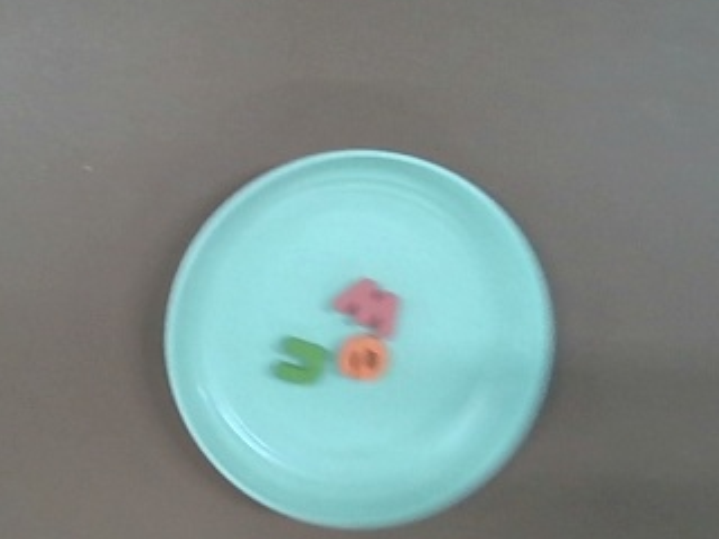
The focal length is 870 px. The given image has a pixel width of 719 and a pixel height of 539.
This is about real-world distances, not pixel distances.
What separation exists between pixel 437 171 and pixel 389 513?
0.603 ft

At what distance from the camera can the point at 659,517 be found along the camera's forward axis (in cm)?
51.0

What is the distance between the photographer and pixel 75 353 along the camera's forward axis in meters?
0.462

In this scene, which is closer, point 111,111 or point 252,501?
point 111,111

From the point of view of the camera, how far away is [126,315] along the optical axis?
1.520ft

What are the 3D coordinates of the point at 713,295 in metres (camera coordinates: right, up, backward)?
(0.190, -0.015, -0.500)

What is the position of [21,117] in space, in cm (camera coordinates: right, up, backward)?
(-17.9, 8.1, -44.6)

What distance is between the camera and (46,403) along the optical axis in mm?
462

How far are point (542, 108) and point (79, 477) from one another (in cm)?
32.2

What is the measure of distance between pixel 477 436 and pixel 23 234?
0.881 feet

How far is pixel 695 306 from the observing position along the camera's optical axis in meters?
0.500

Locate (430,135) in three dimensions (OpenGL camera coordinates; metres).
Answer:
(0.036, 0.070, -0.474)

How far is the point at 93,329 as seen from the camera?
0.462 m

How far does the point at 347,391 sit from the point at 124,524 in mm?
148

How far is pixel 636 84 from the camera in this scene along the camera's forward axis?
48.4 centimetres

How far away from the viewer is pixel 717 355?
504 mm

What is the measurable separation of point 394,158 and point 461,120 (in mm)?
50

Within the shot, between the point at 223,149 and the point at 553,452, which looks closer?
the point at 223,149

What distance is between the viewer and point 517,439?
49.5cm

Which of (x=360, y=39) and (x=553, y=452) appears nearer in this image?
(x=360, y=39)

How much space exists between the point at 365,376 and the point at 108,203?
6.56 inches
